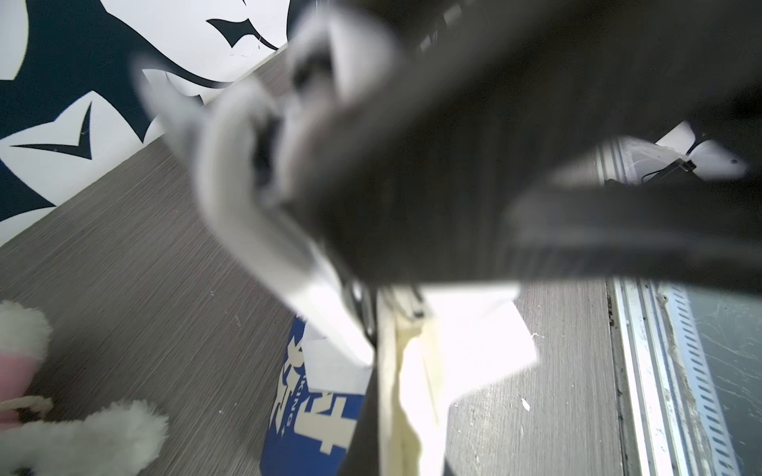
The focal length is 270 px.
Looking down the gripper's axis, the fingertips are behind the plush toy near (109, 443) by 46 millimetres.
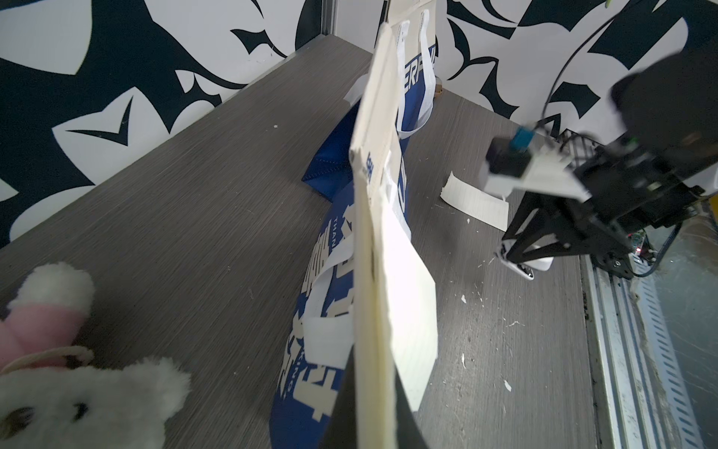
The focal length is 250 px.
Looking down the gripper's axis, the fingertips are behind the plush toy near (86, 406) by 38 millimetres.
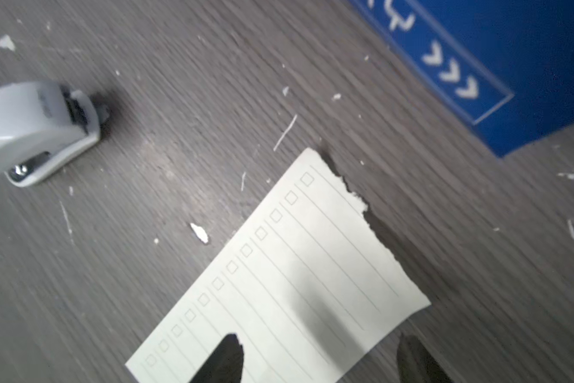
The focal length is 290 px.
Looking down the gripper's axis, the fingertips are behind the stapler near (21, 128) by 42 millimetres.
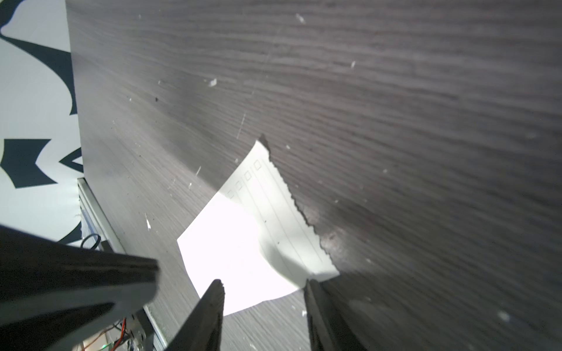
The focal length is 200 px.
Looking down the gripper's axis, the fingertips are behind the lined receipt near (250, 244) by 28 millimetres.
